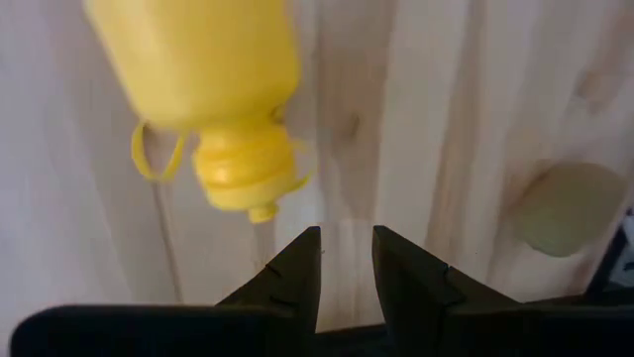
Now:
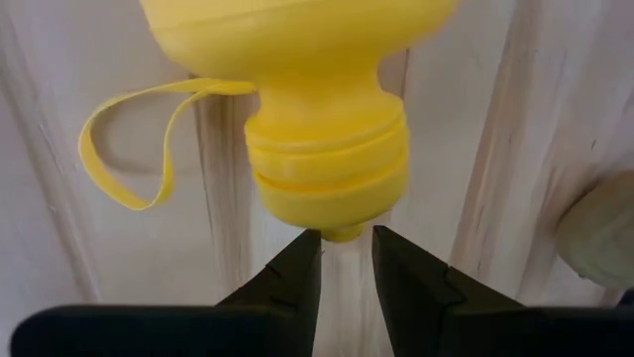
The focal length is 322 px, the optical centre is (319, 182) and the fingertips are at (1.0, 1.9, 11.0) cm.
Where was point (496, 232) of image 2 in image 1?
[464, 214]
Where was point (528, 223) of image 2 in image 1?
[491, 206]
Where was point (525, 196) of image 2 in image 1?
[486, 184]
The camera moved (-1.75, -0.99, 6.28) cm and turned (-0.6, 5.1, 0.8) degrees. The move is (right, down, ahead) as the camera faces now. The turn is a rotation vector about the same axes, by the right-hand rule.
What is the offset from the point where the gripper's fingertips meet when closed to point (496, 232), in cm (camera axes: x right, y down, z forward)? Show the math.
Same point in image 1: (464, 214)
Lens distortion: small
With the camera's turn undone = (464, 214) rotated by (0.6, -5.1, -0.8) degrees = (431, 208)
Shift in x = 431 - 496 = -65 px
Pixels from centre = 431 - 319 = 112 px
Depth = (focal length * move right - pixels from centre * move ahead) / shift = (322 * (-1.75) - 112 * 6.28) / (-65) = (-563.5 - 703.36) / (-65) = -1266.86 / (-65) = 19.5 cm
Right of the camera = (x - centre x) * depth / focal length = (496 - 319) * 19.5 / 322 = 10.7 cm
Down from the camera = (y - centre y) * depth / focal length = (232 - 182) * 19.5 / 322 = 3.0 cm
Offset = (right, down, depth) - fingertips = (10.7, 3.0, 19.5) - (1.0, 1.9, 11.0) = (9.7, 1.1, 8.5) cm
Between the fingers? no
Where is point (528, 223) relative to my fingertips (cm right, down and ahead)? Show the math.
Same point in image 1: (491, 206)
Lens distortion: small
With the camera's turn undone = (491, 206) rotated by (0.6, -5.1, -0.8) degrees = (456, 200)
Shift in x = 456 - 528 = -72 px
Pixels from centre = 456 - 319 = 137 px
Depth = (focal length * move right - pixels from centre * move ahead) / shift = (322 * (-1.75) - 137 * 6.28) / (-72) = (-563.5 - 860.36) / (-72) = -1423.86 / (-72) = 19.8 cm
Right of the camera = (x - centre x) * depth / focal length = (528 - 319) * 19.8 / 322 = 12.9 cm
Down from the camera = (y - centre y) * depth / focal length = (223 - 182) * 19.8 / 322 = 2.5 cm
Offset = (right, down, depth) - fingertips = (12.9, 2.5, 19.8) - (1.0, 1.9, 11.0) = (11.9, 0.6, 8.8) cm
Between the fingers? no
